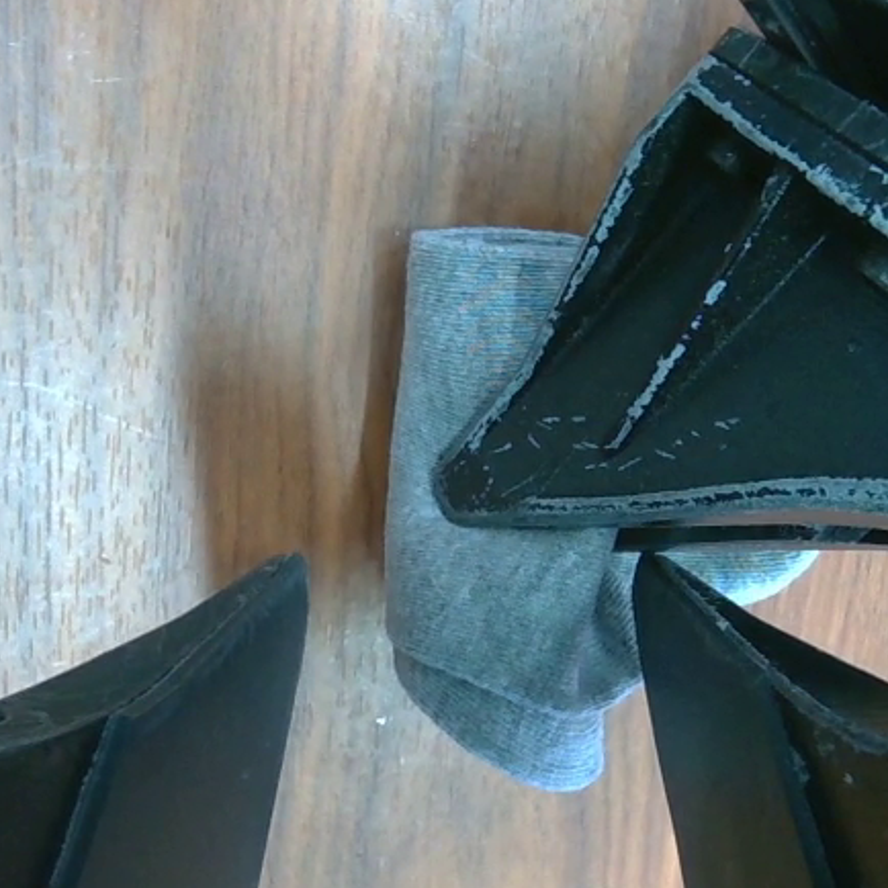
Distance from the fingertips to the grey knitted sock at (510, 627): 0.6 inches.
